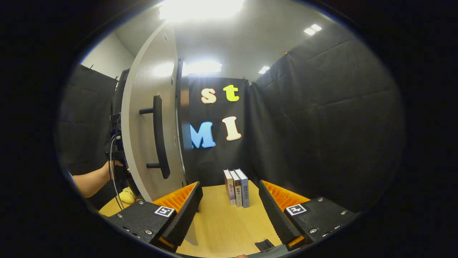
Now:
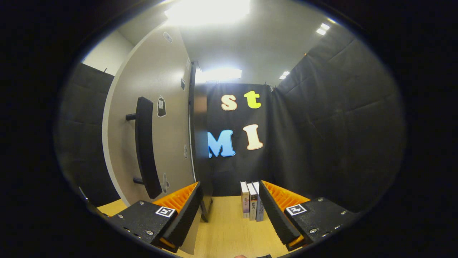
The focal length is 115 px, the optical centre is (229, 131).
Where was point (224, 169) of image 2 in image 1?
[205, 159]
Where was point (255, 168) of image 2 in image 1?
[234, 157]
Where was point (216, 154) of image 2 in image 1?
[197, 146]
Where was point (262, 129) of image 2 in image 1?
[240, 121]
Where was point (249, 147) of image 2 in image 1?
[228, 137]
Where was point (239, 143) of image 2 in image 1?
[218, 135]
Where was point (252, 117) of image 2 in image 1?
[230, 110]
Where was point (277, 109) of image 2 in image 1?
[254, 103]
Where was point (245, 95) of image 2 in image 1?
[224, 89]
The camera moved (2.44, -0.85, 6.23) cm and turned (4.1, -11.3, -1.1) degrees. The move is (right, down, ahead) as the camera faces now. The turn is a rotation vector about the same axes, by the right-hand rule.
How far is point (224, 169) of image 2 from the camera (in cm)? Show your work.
In image 1: (205, 159)
Lens distortion: too large to triangulate
Depth by eye: about 103.9 cm
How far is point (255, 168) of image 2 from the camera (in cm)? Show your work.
In image 1: (234, 157)
Lens distortion: too large to triangulate
Depth by eye: about 102.9 cm
